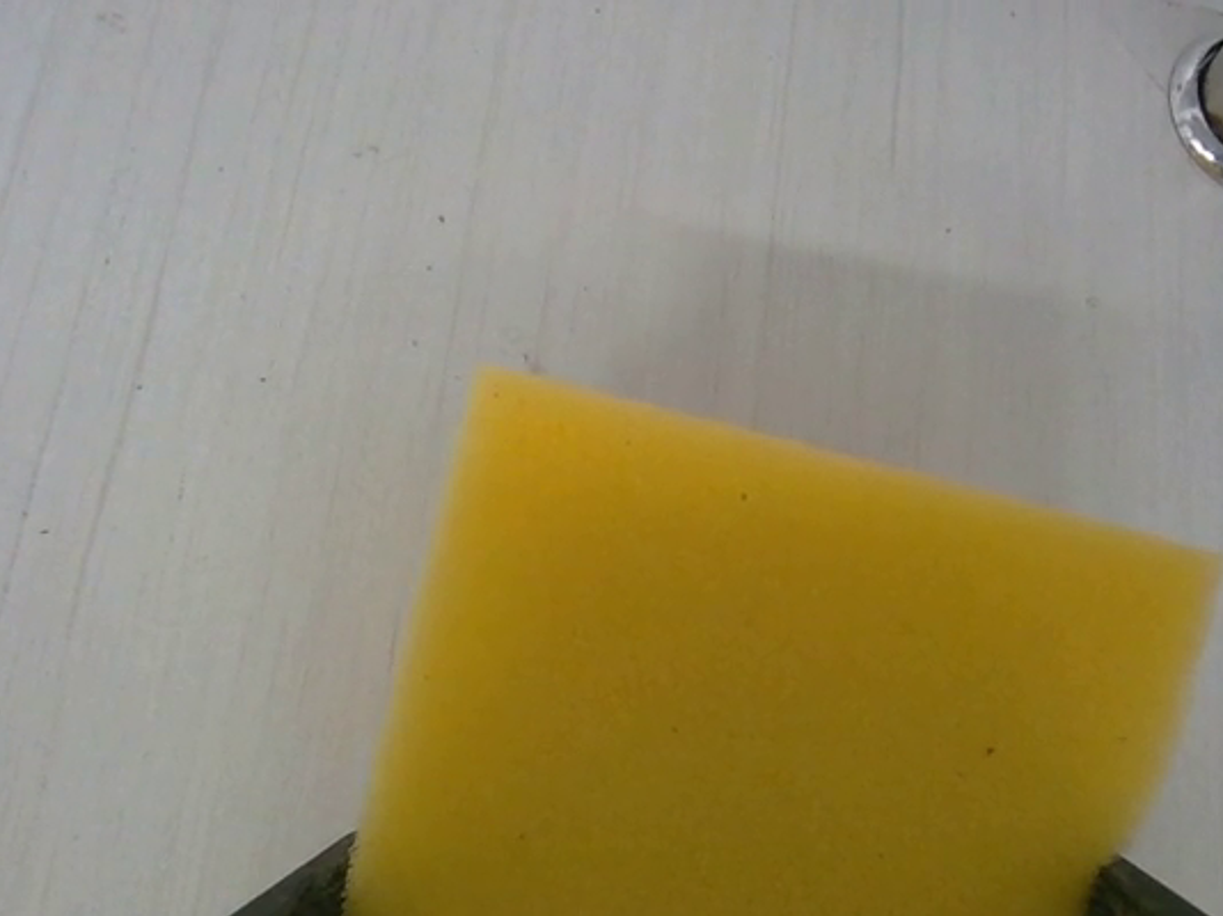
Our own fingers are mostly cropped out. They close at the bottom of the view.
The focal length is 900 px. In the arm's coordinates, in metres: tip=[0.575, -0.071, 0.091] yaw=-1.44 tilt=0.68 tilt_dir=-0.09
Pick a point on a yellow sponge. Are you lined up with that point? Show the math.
Yellow sponge: pixel (759, 756)
Going straight down, the gripper lands at: (714, 878)
Offset right in the image ~ 0.001 m
Offset up in the image ~ 0.013 m
Image right, in the arm's axes = (cos(yaw), sin(yaw)) = (cos(-1.44), sin(-1.44)) = (0.130, -0.991)
Image up, in the arm's axes = (-sin(yaw), cos(yaw)) = (0.991, 0.130)
Move = offset right * image right + offset up * image up = 0.001 * (0.130, -0.991) + 0.013 * (0.991, 0.130) = (0.013, 0.001) m
Goal = tip + move = (0.575, -0.071) + (0.013, 0.001) = (0.588, -0.070) m
Distance to move = sqrt(0.013**2 + 0.001**2) = 0.013 m
Lined up (within 0.02 m)? 0.013 < 0.02, so yes
